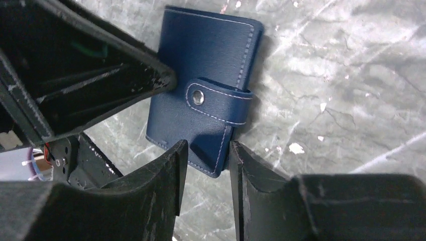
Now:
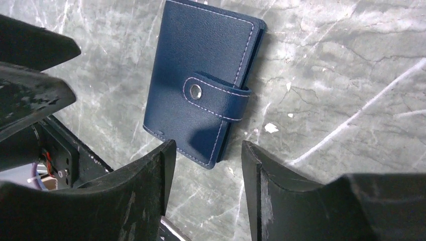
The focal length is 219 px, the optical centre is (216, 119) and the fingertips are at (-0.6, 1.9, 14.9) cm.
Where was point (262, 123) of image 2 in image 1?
[287, 142]
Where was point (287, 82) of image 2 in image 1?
[321, 102]
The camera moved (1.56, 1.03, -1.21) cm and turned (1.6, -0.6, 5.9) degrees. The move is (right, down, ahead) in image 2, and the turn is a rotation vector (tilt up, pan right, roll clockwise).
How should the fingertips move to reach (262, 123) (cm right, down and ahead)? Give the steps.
Match in image 1: (287, 142)
Lens distortion: small
Corrected for the turn = (287, 142) rotated by (-1.6, 0.6, -5.9) degrees = (292, 141)
Shift in x = 292 − 262 = 30 px
Pixels from centre = 292 − 216 = 76 px
Depth = (focal length × move right − pixels from centre × move ahead) ÷ shift = (219 × 1.56 − 76 × (-1.21)) ÷ 30 = (341.64 − (-91.96)) ÷ 30 = 433.6 ÷ 30 = 14.5 cm
Right of the camera = (x − centre x) × depth ÷ focal length = (262 − 216) × 14.5 ÷ 219 = 3.0 cm
Down from the camera = (y − centre y) × depth ÷ focal length = (123 − 119) × 14.5 ÷ 219 = 0.3 cm
From the fingertips = (right, down, depth) − fingertips = (3.0, 0.3, 14.5) − (-0.6, 1.9, 14.9) = (3.6, -1.6, -0.4) cm
Would closing now pinch that exact spot? maybe
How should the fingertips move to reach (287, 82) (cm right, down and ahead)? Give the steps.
Match in image 1: (321, 102)
Lens distortion: small
Corrected for the turn = (321, 102) rotated by (-1.6, 0.6, -5.9) degrees = (322, 97)
Shift in x = 322 − 287 = 35 px
Pixels from centre = 322 − 216 = 106 px
Depth = (focal length × move right − pixels from centre × move ahead) ÷ shift = (219 × 1.56 − 106 × (-1.21)) ÷ 35 = (341.64 − (-128.26)) ÷ 35 = 469.9 ÷ 35 = 13.4 cm
Right of the camera = (x − centre x) × depth ÷ focal length = (287 − 216) × 13.4 ÷ 219 = 4.3 cm
Down from the camera = (y − centre y) × depth ÷ focal length = (82 − 119) × 13.4 ÷ 219 = -2.3 cm
From the fingertips = (right, down, depth) − fingertips = (4.3, -2.3, 13.4) − (-0.6, 1.9, 14.9) = (4.9, -4.2, -1.5) cm
Would closing now pinch that exact spot? no
